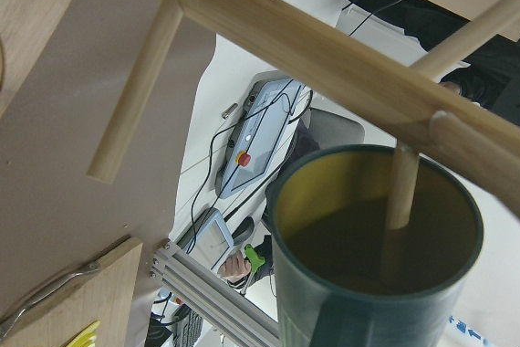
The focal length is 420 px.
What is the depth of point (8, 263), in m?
0.37
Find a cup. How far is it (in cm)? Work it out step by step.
Location: (341, 319)
Edges: (274, 256), (477, 256)
Size in pixels = 477 - 274 = 203 px
Actual size ≈ 6.7 cm
Depth = focal length * actual size / size in pixels = 420 * 6.7 / 203 = 13.9 cm
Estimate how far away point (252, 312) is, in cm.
58.5
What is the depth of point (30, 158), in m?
0.33
